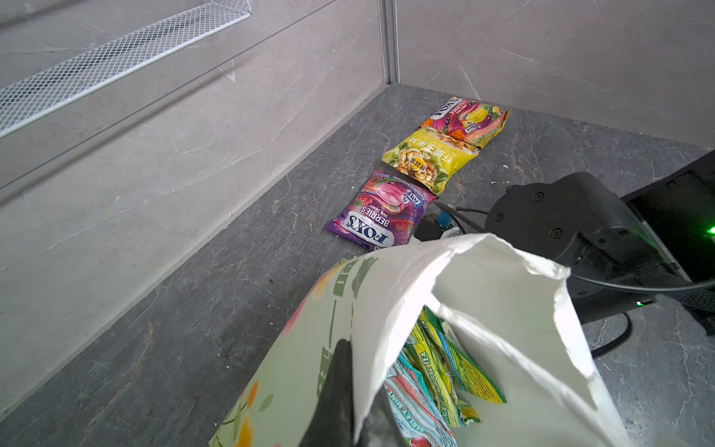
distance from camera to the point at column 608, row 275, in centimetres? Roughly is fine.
18 cm.
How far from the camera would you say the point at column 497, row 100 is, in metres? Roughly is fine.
0.65 m.
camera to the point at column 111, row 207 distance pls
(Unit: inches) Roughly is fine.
15 in.
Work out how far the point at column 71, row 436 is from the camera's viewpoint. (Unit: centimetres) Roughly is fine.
35 cm.
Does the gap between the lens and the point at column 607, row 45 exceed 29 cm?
Yes.
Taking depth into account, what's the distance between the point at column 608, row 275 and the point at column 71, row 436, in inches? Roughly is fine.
24 in.
